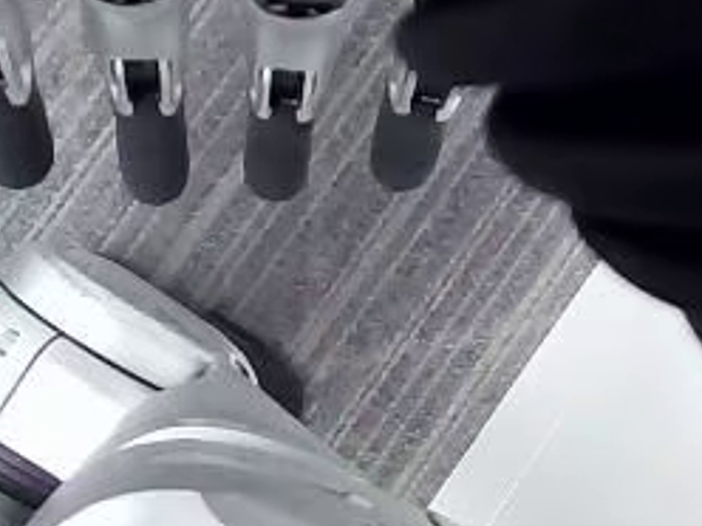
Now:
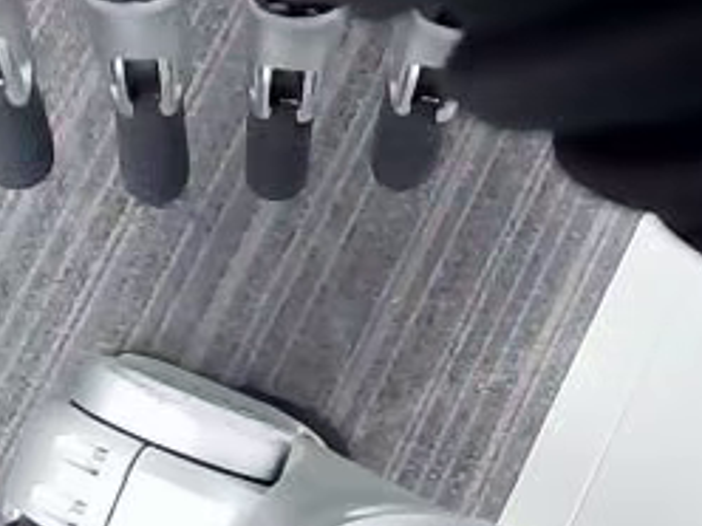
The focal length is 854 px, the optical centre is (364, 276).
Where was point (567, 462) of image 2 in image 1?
[524, 433]
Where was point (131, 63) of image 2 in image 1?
on the gripper
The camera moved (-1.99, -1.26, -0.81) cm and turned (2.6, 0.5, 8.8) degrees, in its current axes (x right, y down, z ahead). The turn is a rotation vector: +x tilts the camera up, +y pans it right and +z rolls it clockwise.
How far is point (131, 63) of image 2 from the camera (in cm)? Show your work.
Match in image 1: it moves with the camera, so can't triangulate
Depth ≈ 19.3 cm
